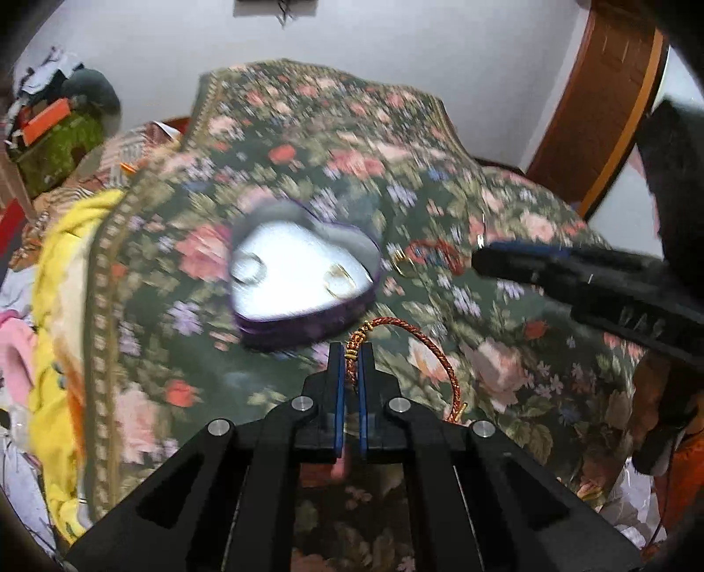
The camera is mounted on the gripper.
Estimate the purple heart-shaped box's real width, not how big it looks in the image.
(A) 3.7 inches
(B) 2.2 inches
Answer: A
